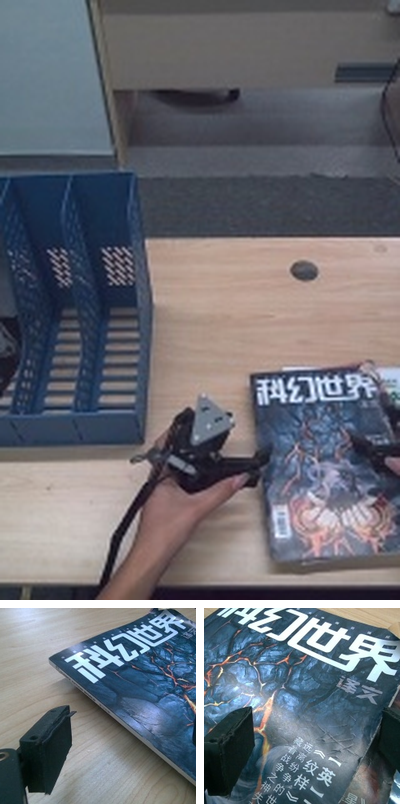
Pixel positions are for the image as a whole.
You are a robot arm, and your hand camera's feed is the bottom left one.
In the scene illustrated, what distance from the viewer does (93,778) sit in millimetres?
126

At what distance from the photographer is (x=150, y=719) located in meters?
0.142

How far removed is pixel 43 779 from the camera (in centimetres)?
6.9

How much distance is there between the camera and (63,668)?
0.567 ft

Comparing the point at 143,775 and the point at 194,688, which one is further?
the point at 194,688

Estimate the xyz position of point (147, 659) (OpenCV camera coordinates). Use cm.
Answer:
(5.3, -5.1, 18.7)

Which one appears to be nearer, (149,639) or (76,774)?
(76,774)

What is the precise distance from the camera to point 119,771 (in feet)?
0.426

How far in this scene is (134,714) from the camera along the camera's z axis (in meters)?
0.144

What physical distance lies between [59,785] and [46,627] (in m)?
0.220

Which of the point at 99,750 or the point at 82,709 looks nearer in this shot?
the point at 99,750

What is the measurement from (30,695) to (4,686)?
0.028m

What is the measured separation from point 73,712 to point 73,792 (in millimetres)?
63

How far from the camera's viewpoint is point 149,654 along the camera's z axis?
0.191m

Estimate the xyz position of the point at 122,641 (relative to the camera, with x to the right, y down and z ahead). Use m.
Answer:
(0.028, -0.075, 0.204)

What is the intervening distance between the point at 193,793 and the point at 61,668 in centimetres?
15.3

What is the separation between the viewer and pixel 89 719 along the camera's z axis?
15.9 cm
